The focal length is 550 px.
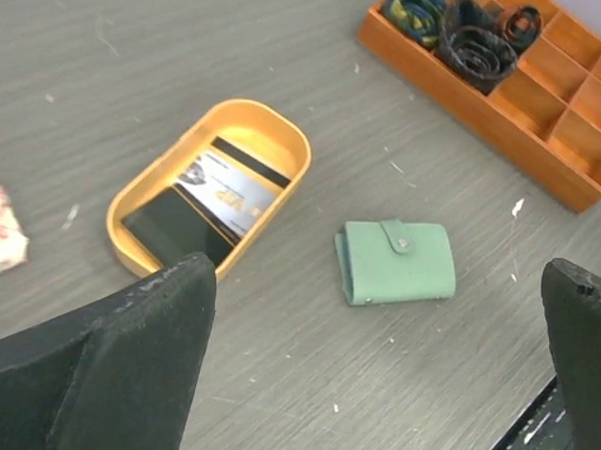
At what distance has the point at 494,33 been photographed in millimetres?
620

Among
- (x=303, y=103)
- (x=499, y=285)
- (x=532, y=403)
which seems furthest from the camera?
(x=303, y=103)

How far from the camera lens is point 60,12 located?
577 millimetres

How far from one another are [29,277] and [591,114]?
0.638m

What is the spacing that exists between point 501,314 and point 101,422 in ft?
1.628

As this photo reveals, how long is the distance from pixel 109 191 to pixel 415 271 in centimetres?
27.9

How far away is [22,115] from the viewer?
0.518 m

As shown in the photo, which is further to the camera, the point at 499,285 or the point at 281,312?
the point at 499,285

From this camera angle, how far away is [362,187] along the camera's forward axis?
1.844ft

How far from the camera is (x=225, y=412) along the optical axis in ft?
1.452

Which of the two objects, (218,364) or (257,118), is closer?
(218,364)

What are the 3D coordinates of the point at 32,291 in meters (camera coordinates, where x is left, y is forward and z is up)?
(0.202, 0.455, -0.050)

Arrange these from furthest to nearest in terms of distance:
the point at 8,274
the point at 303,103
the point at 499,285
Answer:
the point at 303,103, the point at 499,285, the point at 8,274

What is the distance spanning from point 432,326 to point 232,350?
0.603ft

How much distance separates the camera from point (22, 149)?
504mm

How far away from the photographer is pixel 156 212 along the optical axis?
1.602 feet

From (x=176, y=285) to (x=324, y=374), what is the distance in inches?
14.32

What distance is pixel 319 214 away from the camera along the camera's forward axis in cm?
53.7

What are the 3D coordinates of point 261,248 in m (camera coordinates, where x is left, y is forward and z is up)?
(0.033, 0.510, -0.021)

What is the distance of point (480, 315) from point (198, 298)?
44.0cm

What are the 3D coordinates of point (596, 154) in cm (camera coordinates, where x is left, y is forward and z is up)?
(-36.1, 61.9, 8.5)

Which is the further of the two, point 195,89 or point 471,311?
point 195,89

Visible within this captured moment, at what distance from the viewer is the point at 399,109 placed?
24.44 inches
